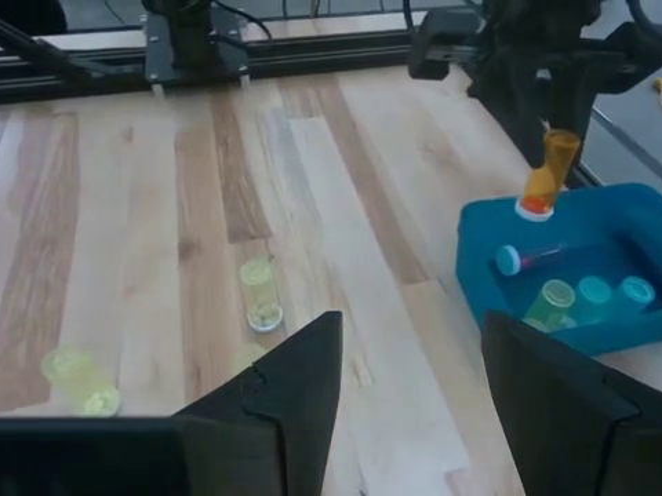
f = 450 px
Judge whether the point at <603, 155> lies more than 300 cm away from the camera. Nope
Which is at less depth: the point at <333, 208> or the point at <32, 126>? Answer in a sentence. The point at <333, 208> is nearer.
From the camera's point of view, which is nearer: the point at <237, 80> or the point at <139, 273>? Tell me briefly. Closer: the point at <139, 273>
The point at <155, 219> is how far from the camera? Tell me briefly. Somewhere near 43.3 cm.
